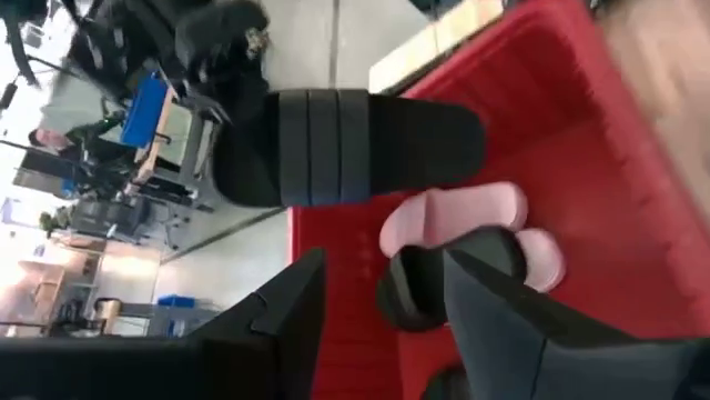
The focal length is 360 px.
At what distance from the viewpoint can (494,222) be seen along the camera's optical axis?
1.594ft

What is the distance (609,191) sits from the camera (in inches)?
16.57

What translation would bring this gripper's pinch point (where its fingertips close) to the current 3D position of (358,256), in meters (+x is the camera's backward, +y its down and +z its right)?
(-0.485, 0.068, -0.008)

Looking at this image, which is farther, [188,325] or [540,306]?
[188,325]

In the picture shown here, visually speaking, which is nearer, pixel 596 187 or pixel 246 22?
pixel 246 22

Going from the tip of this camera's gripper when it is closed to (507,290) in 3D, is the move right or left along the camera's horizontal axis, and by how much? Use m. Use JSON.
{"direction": "right", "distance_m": 0.022}

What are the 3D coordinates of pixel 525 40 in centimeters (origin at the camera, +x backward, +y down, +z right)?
(-35.3, -16.1, 16.6)

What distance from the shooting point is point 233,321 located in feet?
0.205

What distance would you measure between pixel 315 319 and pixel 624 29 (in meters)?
0.578

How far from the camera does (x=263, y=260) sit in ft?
9.902

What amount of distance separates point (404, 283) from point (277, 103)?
0.970 ft

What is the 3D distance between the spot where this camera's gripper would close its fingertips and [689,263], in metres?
0.210

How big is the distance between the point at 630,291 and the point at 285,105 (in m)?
0.402

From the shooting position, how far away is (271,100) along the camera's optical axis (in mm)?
247

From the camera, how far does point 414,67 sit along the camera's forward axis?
2.399 feet

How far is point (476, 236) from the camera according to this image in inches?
16.45

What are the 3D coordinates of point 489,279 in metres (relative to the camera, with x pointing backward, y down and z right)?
(-0.083, 0.018, 0.031)

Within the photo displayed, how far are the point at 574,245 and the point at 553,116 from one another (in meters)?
0.162

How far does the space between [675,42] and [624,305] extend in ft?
1.018

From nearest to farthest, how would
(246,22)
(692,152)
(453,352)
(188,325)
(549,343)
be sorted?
1. (549,343)
2. (246,22)
3. (692,152)
4. (453,352)
5. (188,325)

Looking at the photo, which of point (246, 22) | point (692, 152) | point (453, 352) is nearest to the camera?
point (246, 22)

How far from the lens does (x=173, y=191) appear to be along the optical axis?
3949 millimetres

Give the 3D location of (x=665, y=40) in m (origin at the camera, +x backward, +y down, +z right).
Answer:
(-0.425, -0.194, 0.367)

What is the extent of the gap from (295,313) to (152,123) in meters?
3.823

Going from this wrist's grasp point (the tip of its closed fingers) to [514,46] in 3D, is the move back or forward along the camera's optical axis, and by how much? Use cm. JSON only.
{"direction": "forward", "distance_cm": 25.1}

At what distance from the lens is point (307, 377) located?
81 mm

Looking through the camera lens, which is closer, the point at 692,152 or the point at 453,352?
the point at 692,152
